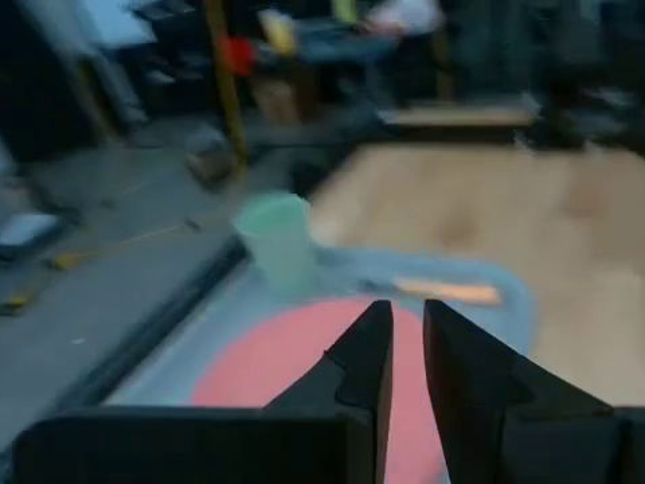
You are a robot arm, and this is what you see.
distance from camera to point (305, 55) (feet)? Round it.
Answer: 7
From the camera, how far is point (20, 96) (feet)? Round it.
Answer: 12
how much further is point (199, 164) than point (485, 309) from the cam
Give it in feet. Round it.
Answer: 9
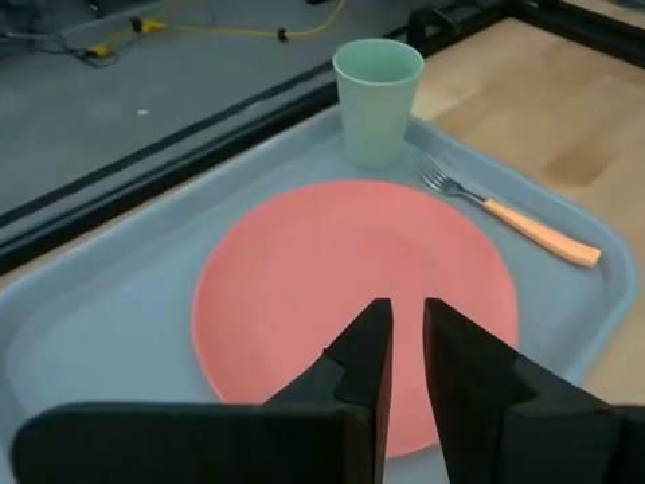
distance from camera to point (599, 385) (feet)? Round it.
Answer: 1
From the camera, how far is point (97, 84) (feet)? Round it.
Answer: 8
